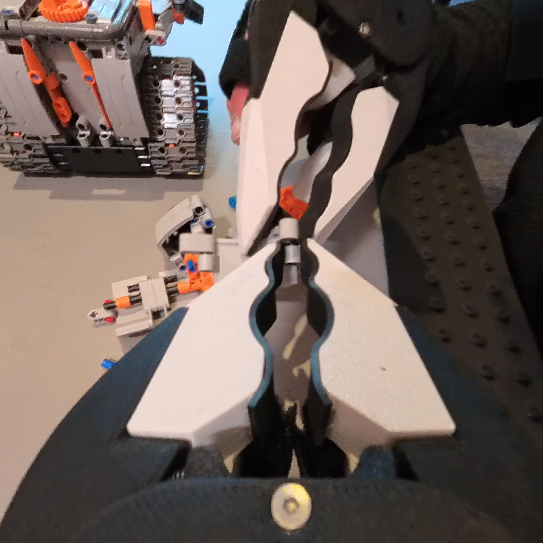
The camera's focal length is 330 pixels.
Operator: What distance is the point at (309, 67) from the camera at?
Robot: About 14.5 centimetres
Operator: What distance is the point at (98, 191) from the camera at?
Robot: About 29.7 centimetres
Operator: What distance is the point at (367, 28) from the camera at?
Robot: About 15.1 centimetres
